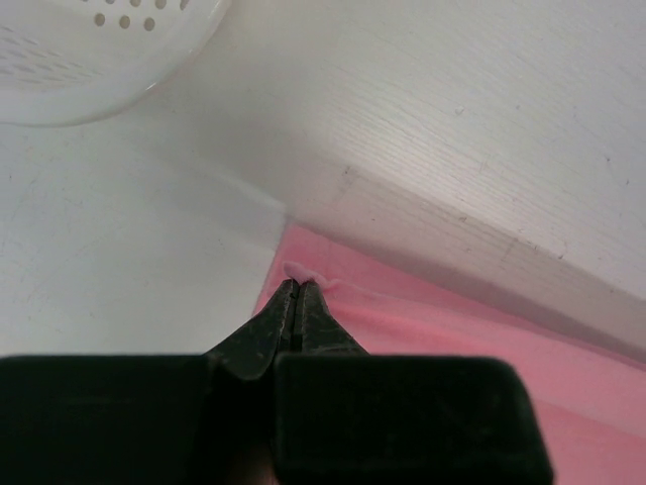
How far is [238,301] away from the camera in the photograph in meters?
0.24

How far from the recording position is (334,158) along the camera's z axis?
22.1cm

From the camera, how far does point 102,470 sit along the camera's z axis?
0.097 feet

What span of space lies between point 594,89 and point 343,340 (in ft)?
0.71

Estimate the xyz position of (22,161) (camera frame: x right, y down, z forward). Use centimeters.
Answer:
(-16.3, -4.7, 21.9)

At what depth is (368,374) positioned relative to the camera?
0.03 m

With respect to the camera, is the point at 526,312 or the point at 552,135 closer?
the point at 552,135

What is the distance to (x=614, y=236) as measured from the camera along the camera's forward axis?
0.24 m

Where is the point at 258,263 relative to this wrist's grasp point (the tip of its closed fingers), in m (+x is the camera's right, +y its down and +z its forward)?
(-0.028, -0.007, 0.088)

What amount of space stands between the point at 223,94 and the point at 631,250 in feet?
0.84

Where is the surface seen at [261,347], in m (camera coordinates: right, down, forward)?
(-0.011, 0.022, 0.085)

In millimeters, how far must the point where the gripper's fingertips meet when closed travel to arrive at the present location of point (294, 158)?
97

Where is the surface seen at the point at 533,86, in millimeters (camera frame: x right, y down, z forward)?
(118, -86, 211)

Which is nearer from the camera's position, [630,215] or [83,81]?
[83,81]

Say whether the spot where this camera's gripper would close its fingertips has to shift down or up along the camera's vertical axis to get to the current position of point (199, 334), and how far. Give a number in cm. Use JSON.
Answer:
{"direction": "down", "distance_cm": 3.9}

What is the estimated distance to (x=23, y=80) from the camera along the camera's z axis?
0.674 ft

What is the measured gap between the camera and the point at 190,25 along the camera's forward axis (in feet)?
0.41

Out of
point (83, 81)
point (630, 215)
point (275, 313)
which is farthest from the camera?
point (630, 215)

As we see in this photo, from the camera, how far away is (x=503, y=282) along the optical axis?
0.798 ft

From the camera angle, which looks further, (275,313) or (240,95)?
(240,95)

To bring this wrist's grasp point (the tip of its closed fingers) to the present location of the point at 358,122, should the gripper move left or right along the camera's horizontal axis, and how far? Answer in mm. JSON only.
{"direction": "right", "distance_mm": 29}

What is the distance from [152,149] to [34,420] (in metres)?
0.21

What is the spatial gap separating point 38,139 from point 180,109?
0.265 ft

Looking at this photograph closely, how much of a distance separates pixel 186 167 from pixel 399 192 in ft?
0.40

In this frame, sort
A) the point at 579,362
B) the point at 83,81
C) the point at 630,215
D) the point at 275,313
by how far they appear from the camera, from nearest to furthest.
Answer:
the point at 275,313 → the point at 83,81 → the point at 630,215 → the point at 579,362

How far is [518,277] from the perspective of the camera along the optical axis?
242 millimetres

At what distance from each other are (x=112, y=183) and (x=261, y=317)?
0.538 feet
